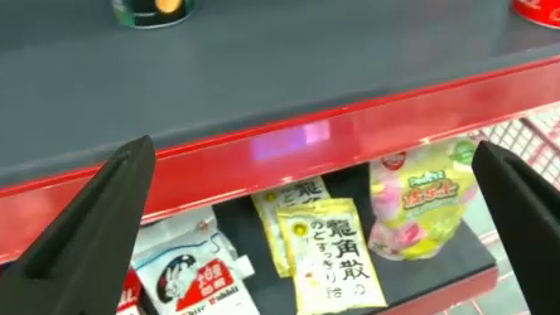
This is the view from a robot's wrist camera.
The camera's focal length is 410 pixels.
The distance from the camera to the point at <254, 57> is 11.6 inches.
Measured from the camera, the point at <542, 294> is 3.6 inches away.
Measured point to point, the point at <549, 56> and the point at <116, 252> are 12.9 inches apart.
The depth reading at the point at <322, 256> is 24.2 inches.
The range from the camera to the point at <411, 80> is 10.7 inches.
